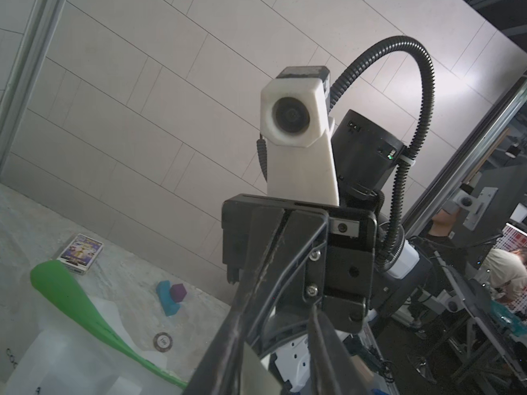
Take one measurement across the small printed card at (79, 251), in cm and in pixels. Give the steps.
True size ~ 6.6 cm
Edges: (69, 243), (93, 262)
Size in pixels = sqrt((93 - 69)**2 + (262 - 243)**2) = 31 px
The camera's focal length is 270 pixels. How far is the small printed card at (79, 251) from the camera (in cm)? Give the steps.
Depth = focal length * true size / size in pixels = 270 * 6.6 / 31 = 57.5 cm
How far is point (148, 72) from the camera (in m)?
0.63
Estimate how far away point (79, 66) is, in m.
0.62
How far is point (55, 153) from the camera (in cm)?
67.1
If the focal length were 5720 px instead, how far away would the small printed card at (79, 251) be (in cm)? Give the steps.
Depth = focal length * true size / size in pixels = 5720 * 6.6 / 31 = 1217.8 cm
